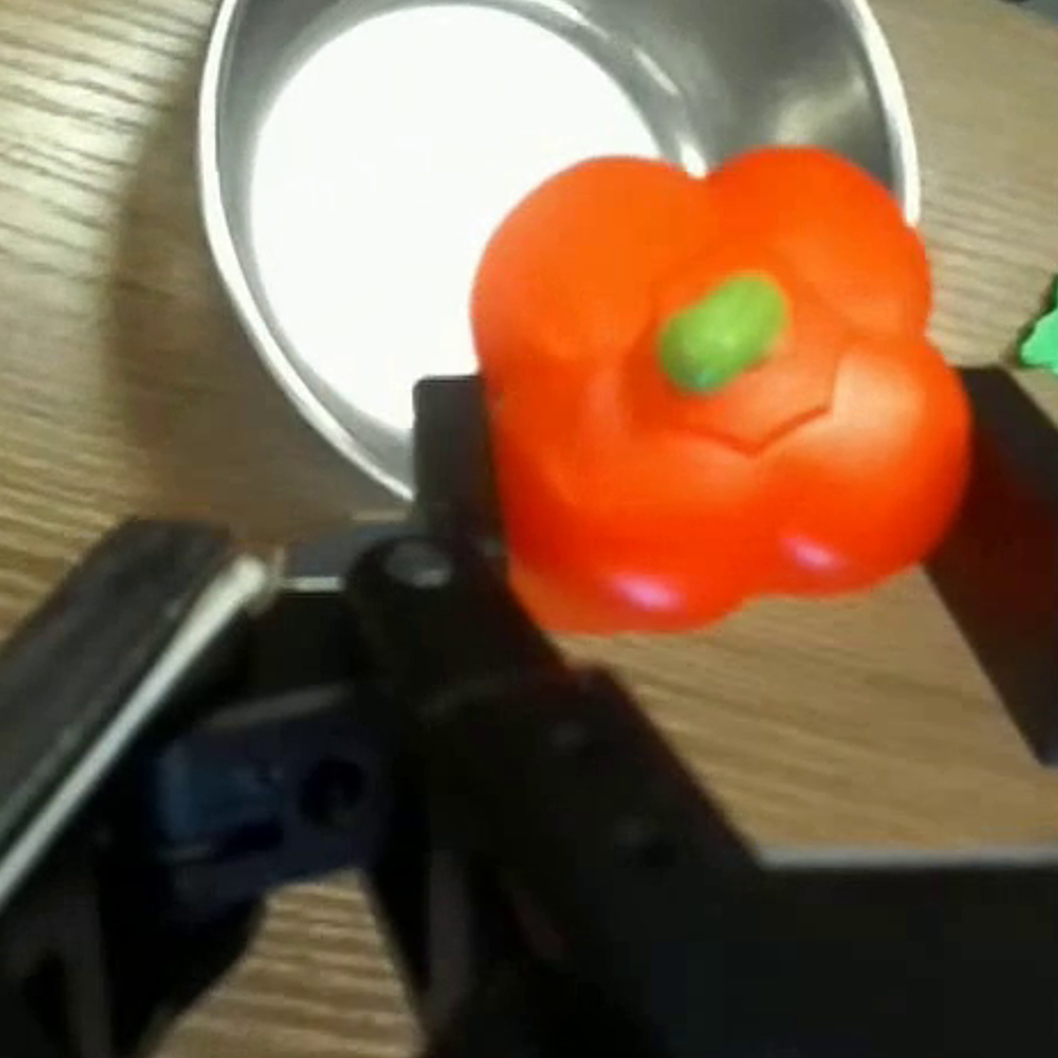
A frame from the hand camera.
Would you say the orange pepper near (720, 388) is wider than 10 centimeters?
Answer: no
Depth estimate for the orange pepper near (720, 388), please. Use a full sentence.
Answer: The depth of the orange pepper near (720, 388) is 0.145 meters.
